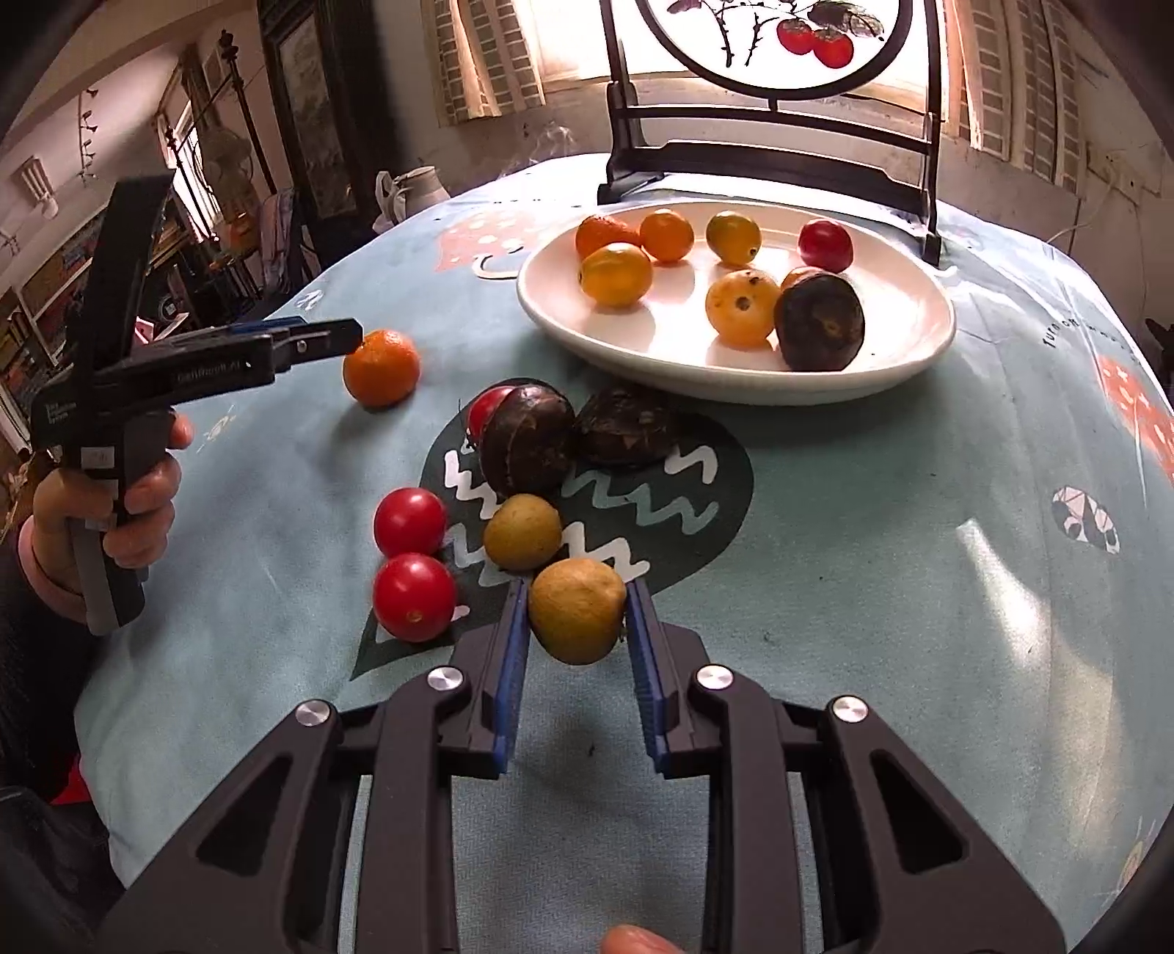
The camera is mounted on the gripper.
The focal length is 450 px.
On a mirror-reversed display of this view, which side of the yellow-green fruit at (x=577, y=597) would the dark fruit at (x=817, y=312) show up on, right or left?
left
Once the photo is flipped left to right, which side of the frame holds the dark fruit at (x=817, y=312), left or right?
left
